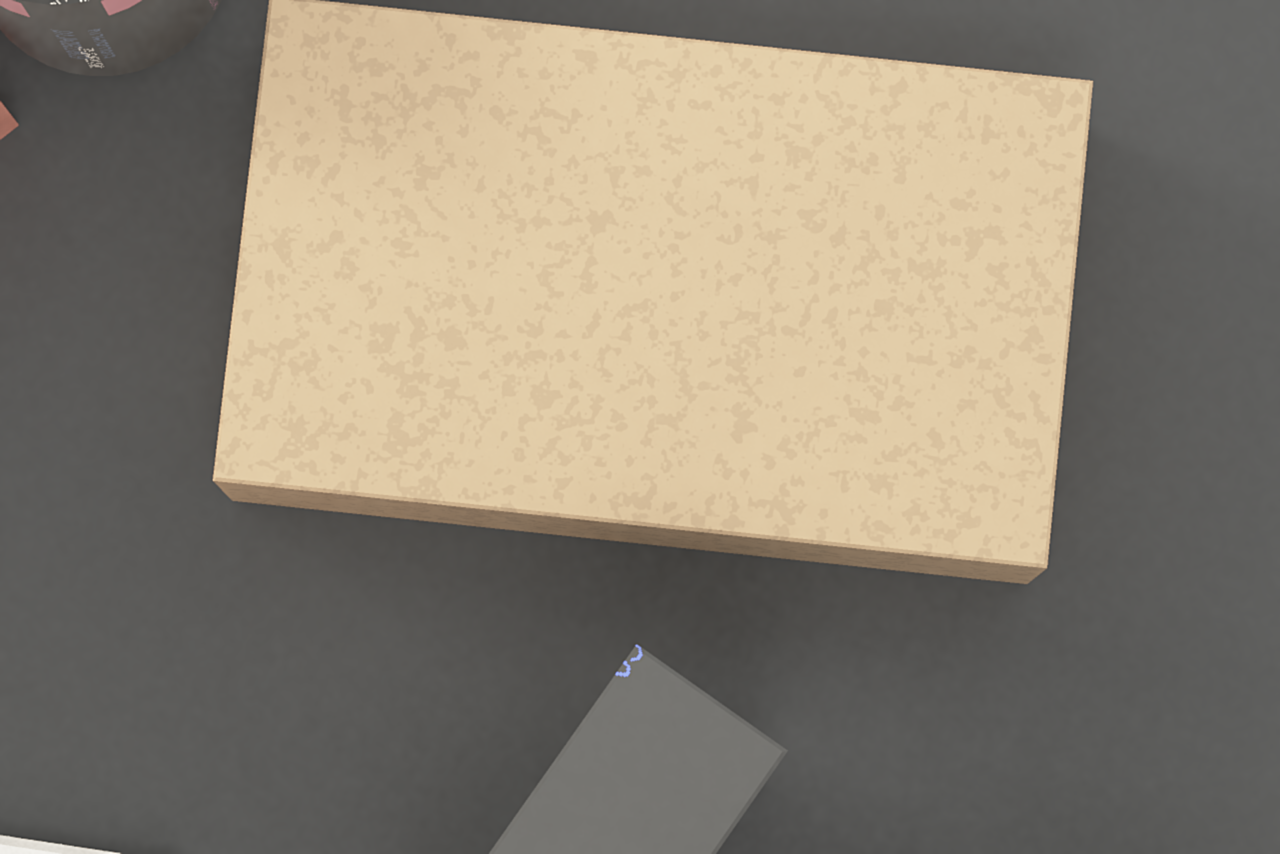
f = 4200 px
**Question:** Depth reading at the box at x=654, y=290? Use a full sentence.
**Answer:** Seen from the camera, the box at x=654, y=290 lies at a depth of 95.1 cm.

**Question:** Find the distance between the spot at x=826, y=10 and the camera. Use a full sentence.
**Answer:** In camera coordinates, the spot at x=826, y=10 has a depth of 100.8 cm.

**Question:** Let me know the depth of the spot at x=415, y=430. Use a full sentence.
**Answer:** The distance from the camera to the spot at x=415, y=430 is 94.7 cm.

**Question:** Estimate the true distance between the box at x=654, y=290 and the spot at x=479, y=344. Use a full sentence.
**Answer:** The 3D distance between the box at x=654, y=290 and the spot at x=479, y=344 comes to 4.1 cm.

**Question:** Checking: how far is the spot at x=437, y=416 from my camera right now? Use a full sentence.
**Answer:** The spot at x=437, y=416 lies at roughly 94.8 cm from the camera.

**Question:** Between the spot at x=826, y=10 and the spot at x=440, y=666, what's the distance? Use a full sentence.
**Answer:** The spot at x=826, y=10 and the spot at x=440, y=666 sit about 18.2 cm from each other.

